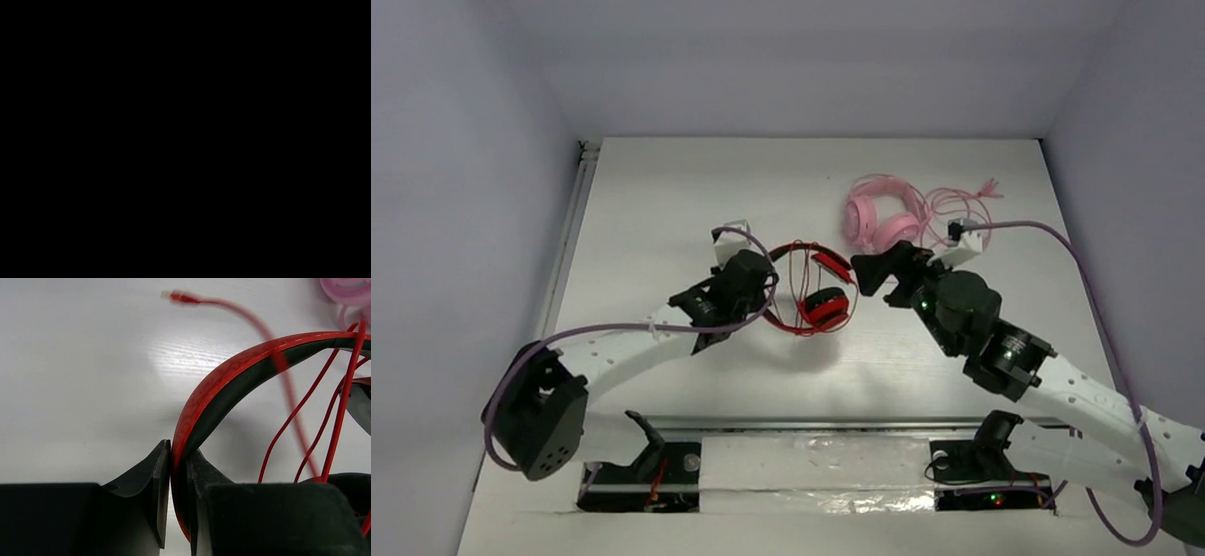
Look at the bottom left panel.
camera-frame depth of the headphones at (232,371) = 10.4 cm
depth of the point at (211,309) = 25.0 cm
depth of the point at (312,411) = 28.3 cm
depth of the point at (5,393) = 20.5 cm
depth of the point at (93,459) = 22.4 cm
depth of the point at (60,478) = 21.7 cm
